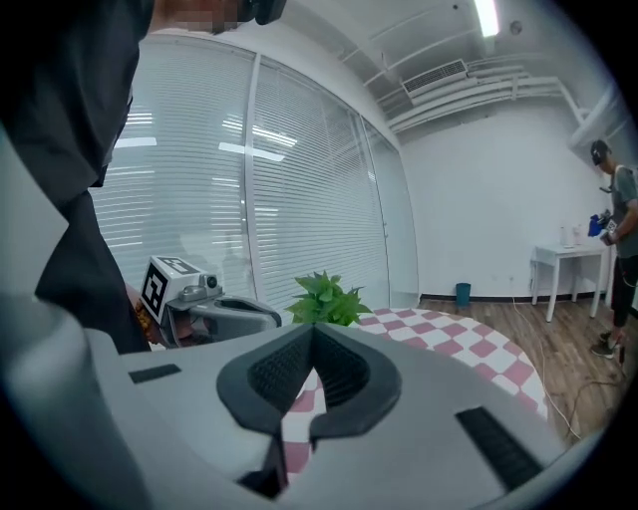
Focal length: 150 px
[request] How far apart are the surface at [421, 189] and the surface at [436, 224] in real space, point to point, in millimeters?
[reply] Straight line: 564 millimeters.
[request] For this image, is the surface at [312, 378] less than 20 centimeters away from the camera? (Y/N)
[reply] N
